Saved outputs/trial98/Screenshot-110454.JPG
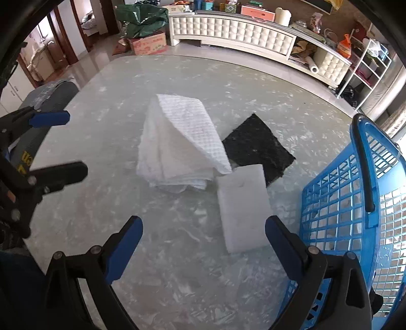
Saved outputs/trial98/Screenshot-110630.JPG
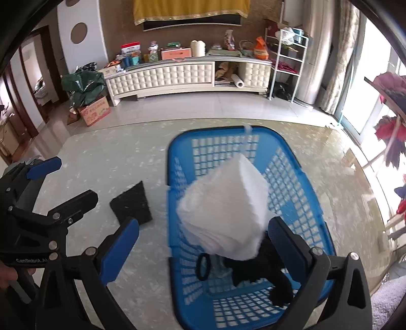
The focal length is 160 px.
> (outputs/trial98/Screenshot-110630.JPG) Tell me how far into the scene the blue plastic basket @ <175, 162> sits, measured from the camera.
That's 19.8 cm.
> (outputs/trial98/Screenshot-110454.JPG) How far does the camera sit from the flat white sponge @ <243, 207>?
Estimated at 17.2 cm.
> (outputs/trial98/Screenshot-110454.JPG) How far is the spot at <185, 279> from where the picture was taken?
14.6 cm.
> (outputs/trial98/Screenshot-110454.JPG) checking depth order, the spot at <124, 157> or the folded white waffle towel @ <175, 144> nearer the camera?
The nearer one is the folded white waffle towel @ <175, 144>.
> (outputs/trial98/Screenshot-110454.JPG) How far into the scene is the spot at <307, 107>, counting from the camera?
Around 25.2 cm.
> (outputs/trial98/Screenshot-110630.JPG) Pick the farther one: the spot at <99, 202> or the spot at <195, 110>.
The spot at <195, 110> is more distant.
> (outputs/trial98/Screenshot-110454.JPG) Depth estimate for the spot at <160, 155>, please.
Close to 15.9 cm.
